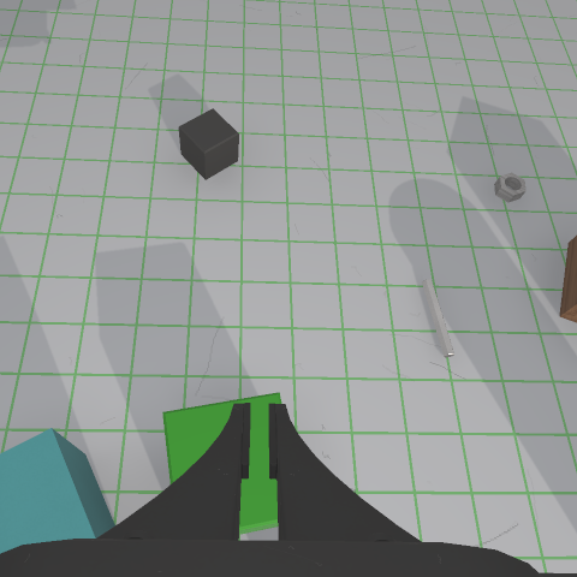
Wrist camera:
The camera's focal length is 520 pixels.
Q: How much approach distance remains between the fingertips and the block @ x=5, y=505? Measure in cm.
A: Approx. 3.1 centimetres
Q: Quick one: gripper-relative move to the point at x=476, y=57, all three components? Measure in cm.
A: 16.6 centimetres right, 9.3 centimetres up, 32.9 centimetres forward
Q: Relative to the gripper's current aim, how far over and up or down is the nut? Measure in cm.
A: 16.5 centimetres right, 1.3 centimetres up
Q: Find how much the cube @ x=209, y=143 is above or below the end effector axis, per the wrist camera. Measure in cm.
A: 4.2 centimetres up
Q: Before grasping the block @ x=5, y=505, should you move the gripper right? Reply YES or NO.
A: NO
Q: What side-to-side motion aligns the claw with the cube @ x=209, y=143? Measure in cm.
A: 3.1 centimetres left
